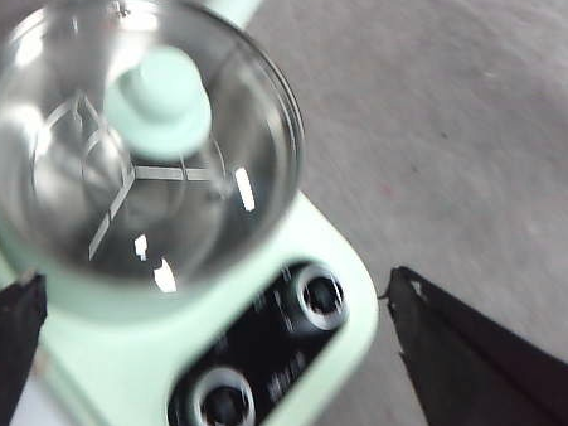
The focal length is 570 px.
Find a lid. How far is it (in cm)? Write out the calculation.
Position in the image: (140, 144)
Endpoints: (134, 67), (195, 152)
Size in pixels = √((195 − 134)² + (152 − 67)²) = 105 px
Actual size ≈ 4.6 cm
Depth = focal length × actual size ÷ size in pixels = 570 × 4.6 ÷ 105 = 25.0 cm
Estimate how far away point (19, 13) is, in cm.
45.5
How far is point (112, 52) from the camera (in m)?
0.314
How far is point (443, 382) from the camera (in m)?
0.098
